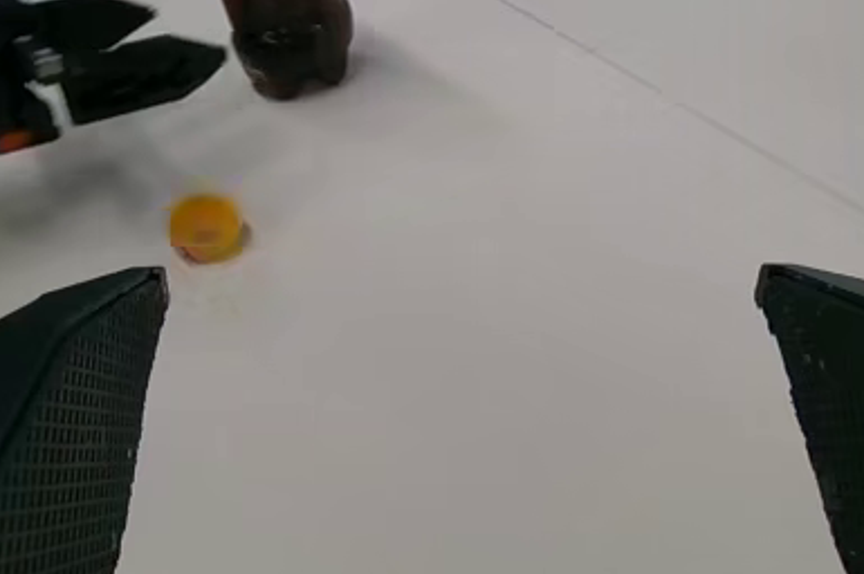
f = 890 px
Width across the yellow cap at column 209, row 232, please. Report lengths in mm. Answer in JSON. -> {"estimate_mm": 30}
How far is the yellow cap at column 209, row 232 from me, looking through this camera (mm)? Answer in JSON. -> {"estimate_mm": 348}
